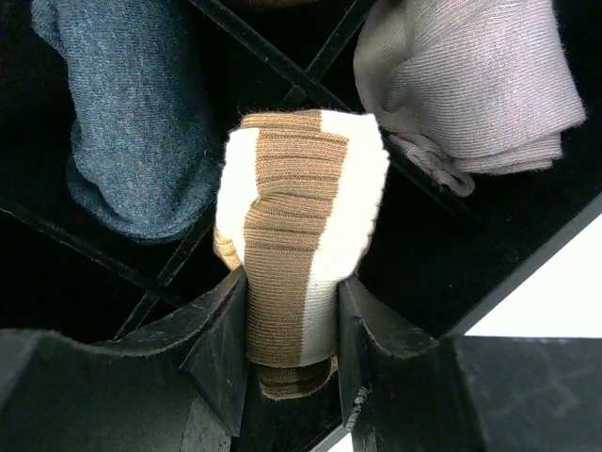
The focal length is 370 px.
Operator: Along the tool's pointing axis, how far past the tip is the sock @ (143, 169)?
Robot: The sock @ (143, 169) is 1.1 centimeters ahead.
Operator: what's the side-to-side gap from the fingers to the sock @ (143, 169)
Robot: Something like 5.0 centimeters to the left.
